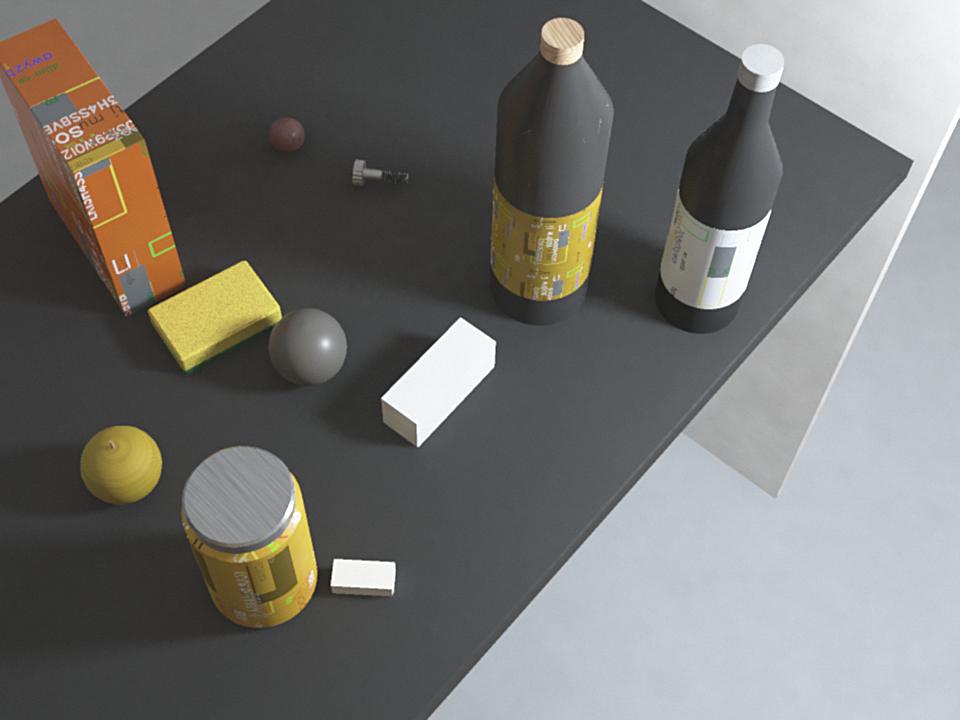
### Estimate the distance from the camera to the ball seen at (x=307, y=347).
~1.11 meters.

### How far is the bottle seen at (x=548, y=180) from where the picture was taken?
~1.03 meters.

### At what distance from the camera does the block seen at (x=363, y=577) appear?
~1.05 meters.

### The surface at (x=335, y=340) is how far from the camera?
~1.12 meters.

### Which is farther from the spot the photo was taken from, the surface at (x=354, y=565) or the surface at (x=69, y=19)?
The surface at (x=69, y=19).

### How much further from the camera does the surface at (x=755, y=357) appear to be than the surface at (x=128, y=213)?
~0.68 meters.

